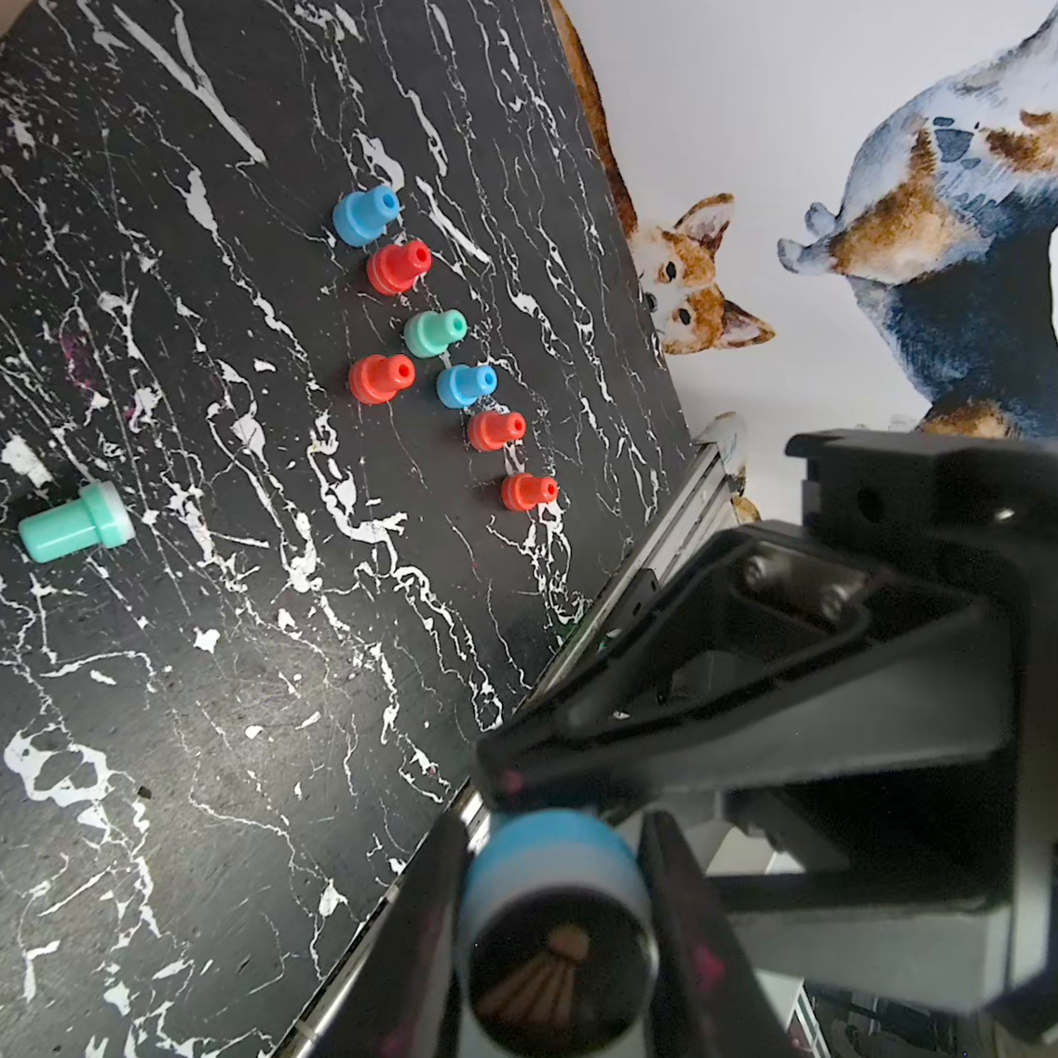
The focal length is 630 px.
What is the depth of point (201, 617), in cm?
30.4
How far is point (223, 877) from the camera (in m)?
0.305
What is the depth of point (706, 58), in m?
0.553
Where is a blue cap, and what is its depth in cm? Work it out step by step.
Location: (368, 210)
Edge pixels: (336, 230), (398, 199)
Size in pixels = sqrt((398 - 336)**2 + (230 - 199)**2) = 69 px
Physical size ~ 4.1 cm
Depth = focal length * physical size / size in pixels = 630 * 4.1 / 69 = 37.4 cm
